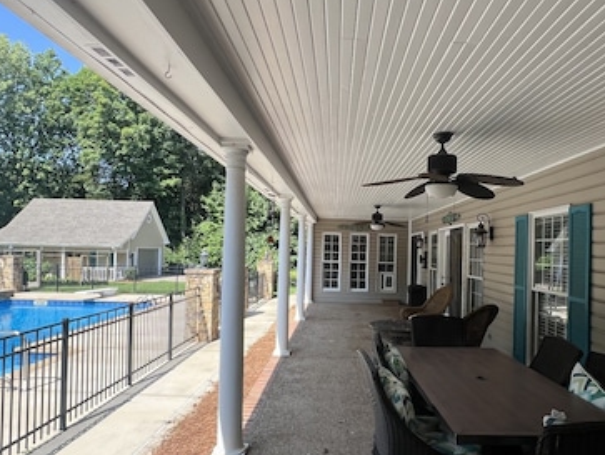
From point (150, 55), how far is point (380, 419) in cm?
211

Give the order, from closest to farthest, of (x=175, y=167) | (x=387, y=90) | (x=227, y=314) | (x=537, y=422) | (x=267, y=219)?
(x=537, y=422), (x=387, y=90), (x=227, y=314), (x=267, y=219), (x=175, y=167)

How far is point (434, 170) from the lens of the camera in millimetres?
3480

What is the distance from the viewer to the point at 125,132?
93.0 feet

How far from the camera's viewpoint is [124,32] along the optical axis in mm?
1744

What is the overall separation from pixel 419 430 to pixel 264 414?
6.21 ft

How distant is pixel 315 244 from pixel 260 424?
29.1 feet

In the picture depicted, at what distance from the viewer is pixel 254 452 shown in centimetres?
332

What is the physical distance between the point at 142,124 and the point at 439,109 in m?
28.0

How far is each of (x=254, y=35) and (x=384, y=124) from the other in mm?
1667

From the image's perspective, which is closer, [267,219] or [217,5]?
[217,5]

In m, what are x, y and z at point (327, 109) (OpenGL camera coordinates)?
(0.19, 0.83, -3.22)

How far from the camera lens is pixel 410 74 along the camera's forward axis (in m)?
2.51

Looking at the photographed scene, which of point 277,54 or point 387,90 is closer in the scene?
point 277,54

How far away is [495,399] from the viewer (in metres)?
2.51

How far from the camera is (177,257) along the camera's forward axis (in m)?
27.5

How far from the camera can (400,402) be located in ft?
8.08

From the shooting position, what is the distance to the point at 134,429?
399cm

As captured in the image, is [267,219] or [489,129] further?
[267,219]

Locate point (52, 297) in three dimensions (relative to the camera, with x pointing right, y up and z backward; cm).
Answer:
(-831, -240, -1611)

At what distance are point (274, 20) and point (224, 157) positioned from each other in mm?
1566

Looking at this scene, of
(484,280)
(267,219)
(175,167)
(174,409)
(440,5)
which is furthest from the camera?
(175,167)

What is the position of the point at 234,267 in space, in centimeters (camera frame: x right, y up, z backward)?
(-48, -30, -337)
